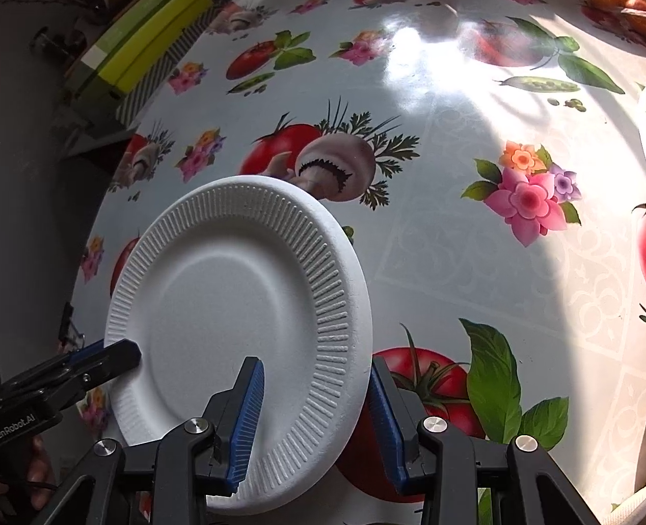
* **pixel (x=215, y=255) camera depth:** 167 millimeters
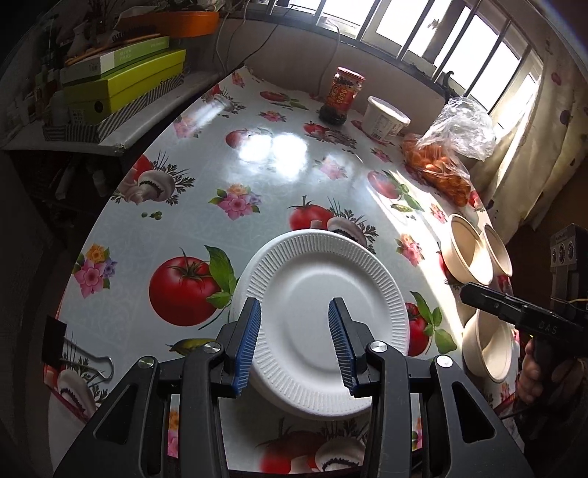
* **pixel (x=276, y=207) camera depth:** 270 millimeters
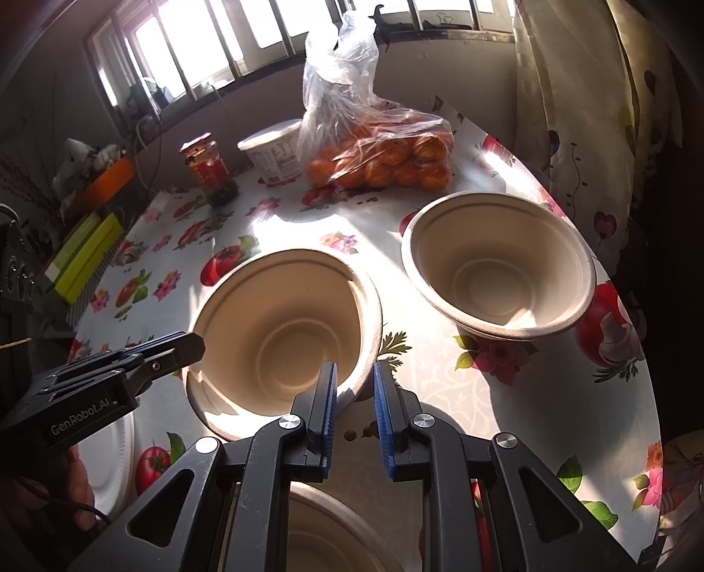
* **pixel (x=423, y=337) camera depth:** 182 millimeters
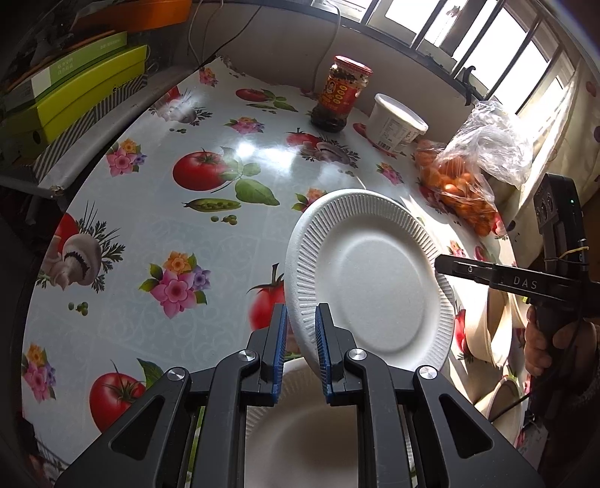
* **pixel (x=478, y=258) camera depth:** 338 millimeters
